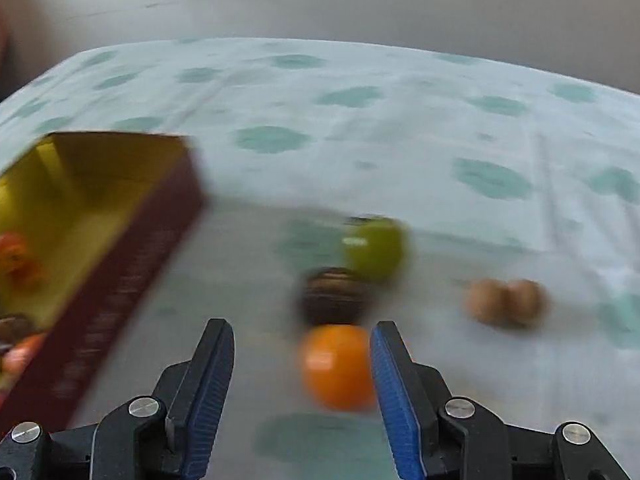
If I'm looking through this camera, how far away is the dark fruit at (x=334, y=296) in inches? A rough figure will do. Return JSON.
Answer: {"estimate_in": 8}
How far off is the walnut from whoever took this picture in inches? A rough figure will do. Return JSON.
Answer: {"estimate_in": 7}
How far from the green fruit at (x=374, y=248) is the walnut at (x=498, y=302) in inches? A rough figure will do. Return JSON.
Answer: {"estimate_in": 3}
